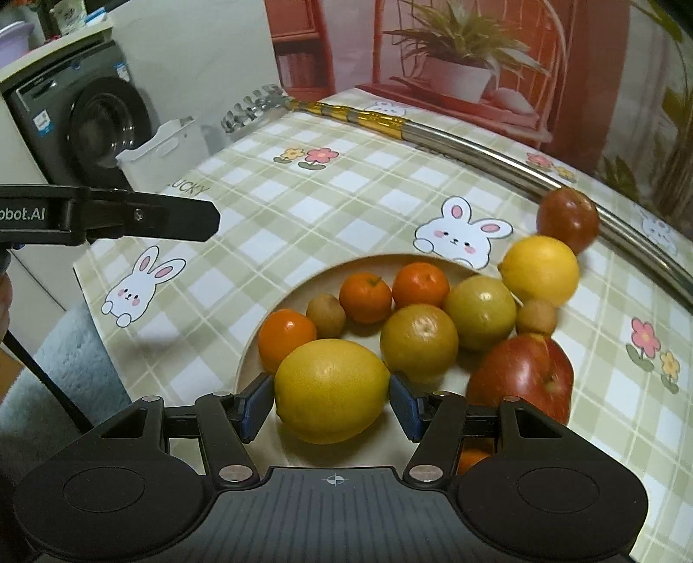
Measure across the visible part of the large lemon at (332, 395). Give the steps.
Real size: about 4.6 cm
Endpoints: (332, 338), (332, 444)
Apparent size = 444 - 338 = 106 px
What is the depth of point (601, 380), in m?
0.178
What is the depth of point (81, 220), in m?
0.133
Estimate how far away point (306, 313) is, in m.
0.226
